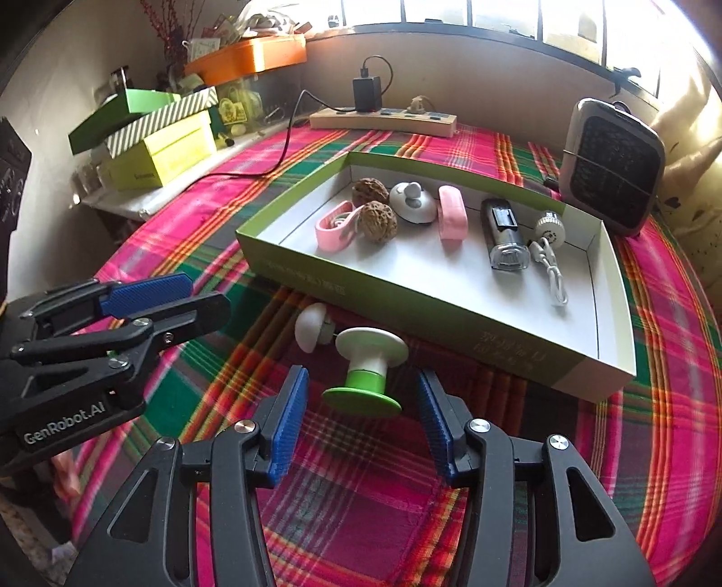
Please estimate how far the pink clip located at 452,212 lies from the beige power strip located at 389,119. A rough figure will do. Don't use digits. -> twelve inches
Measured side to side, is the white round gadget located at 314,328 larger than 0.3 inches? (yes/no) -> yes
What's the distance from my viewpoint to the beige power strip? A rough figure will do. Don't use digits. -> fifteen inches
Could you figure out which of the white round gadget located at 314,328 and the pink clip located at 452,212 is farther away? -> the pink clip
